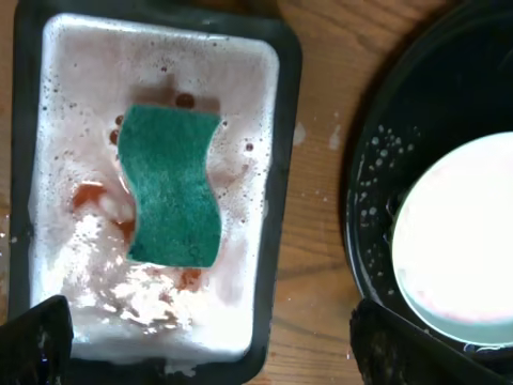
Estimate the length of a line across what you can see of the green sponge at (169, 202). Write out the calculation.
Actual size ≈ 11.2 cm
Edge pixels: (168, 108), (170, 265)
Size in pixels = √((170 - 168)² + (265 - 108)²) = 157 px
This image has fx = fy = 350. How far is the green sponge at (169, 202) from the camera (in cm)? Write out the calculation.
Depth = focal length · actual size / size in pixels = 350 · 11.2 / 157 = 25.0 cm
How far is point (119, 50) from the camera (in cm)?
25.0
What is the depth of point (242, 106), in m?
0.268
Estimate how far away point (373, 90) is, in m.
0.293
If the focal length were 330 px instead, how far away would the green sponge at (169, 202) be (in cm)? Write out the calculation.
Depth = focal length · actual size / size in pixels = 330 · 11.2 / 157 = 23.5 cm
